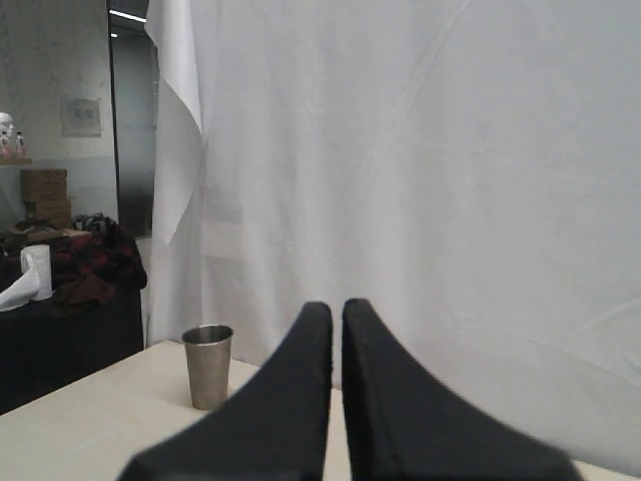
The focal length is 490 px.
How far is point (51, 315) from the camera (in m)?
1.005
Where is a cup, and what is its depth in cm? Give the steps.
Pixel: (207, 366)
Opposite edges: (187, 367), (229, 367)
Size in the image = 229 - 187 = 42 px
Actual size ≈ 7.2 cm
Depth = focal length · actual size / size in the image = 490 · 7.2 / 42 = 84.0 cm
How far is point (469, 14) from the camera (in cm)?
73.2
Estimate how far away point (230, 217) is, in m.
1.030
